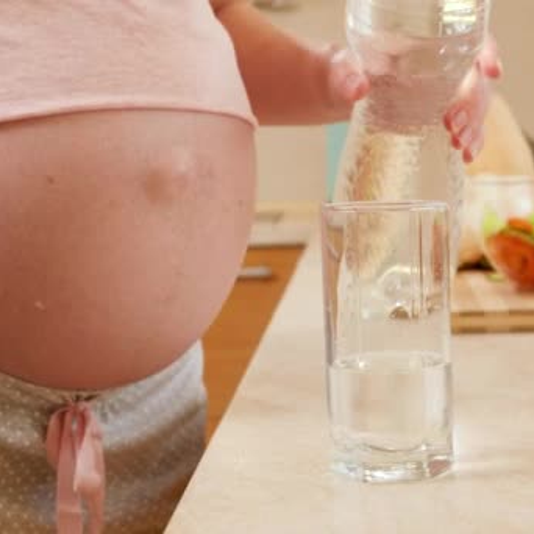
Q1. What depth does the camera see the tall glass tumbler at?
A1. 42.2 in

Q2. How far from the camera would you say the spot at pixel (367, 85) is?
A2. 47.7 in

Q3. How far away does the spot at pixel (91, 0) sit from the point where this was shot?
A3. 46.4 in

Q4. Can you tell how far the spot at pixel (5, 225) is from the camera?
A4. 45.1 in

